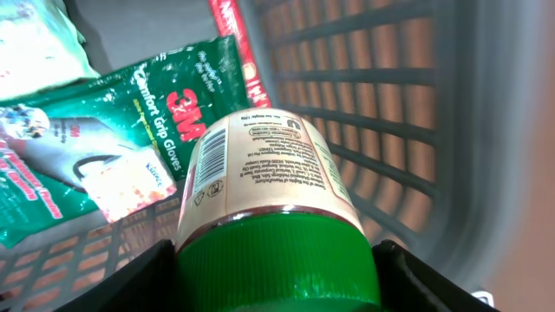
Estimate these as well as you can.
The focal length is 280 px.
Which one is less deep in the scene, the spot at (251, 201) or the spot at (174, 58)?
The spot at (251, 201).
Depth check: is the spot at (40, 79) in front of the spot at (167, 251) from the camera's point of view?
No.
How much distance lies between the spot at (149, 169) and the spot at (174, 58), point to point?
11.2 centimeters.
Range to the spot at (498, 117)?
12.8 centimeters.
